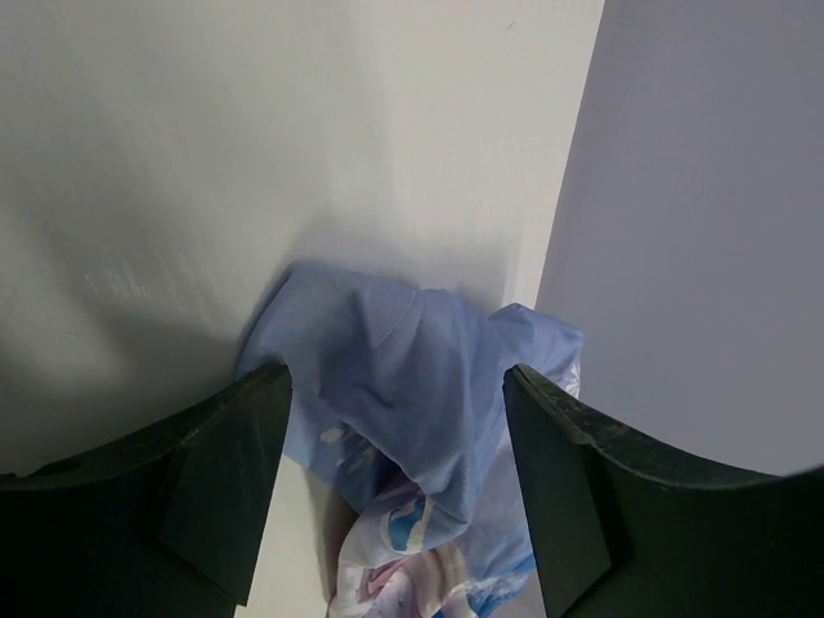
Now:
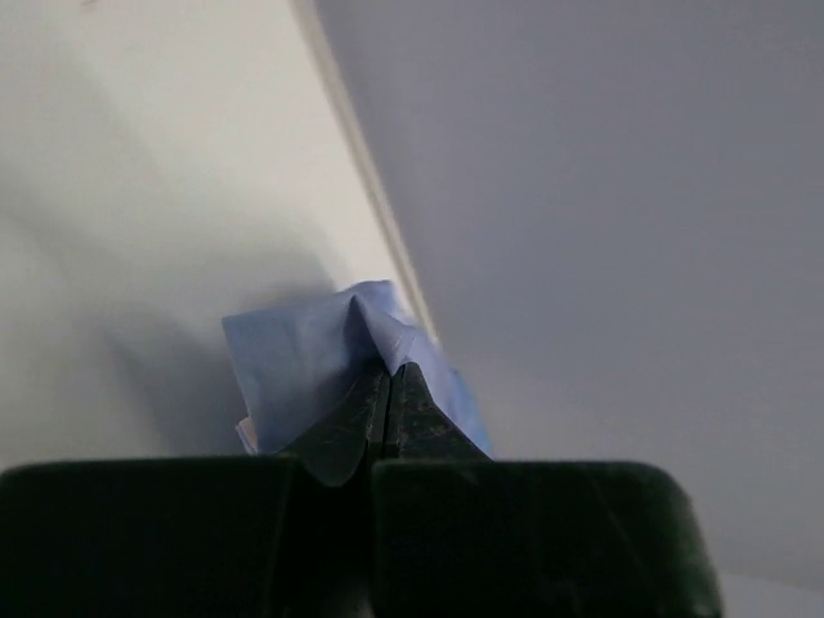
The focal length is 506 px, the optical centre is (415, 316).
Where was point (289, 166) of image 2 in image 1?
[524, 179]
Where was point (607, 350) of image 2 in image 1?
hidden
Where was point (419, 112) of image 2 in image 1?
[631, 170]
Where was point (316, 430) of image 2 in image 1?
on the gripper
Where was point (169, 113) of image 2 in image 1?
[495, 94]
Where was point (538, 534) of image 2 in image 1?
on the gripper
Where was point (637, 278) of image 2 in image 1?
[753, 406]
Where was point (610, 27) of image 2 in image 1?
out of view
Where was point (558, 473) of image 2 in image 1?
on the gripper
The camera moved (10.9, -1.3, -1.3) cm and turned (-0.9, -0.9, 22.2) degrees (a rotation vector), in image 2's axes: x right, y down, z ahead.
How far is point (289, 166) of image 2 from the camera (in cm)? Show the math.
Same point in image 1: (524, 179)
Lens distortion: small
Corrected for the turn = (524, 179) rotated by (0.9, 0.9, -22.2) degrees = (471, 137)
Parallax in x = 471 - 289 = 182 px
Pixels from centre = 471 - 415 = 56 px
Depth = (focal length · move right - pixels from centre · move ahead) / parallax = (506 · 10.9 - 56 · (-1.3)) / 182 = (5515.4 - (-72.8)) / 182 = 5588.2 / 182 = 30.7 cm
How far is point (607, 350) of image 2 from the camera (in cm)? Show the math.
Same point in image 1: hidden, so can't triangulate
Depth by eye ≈ 51.7 cm
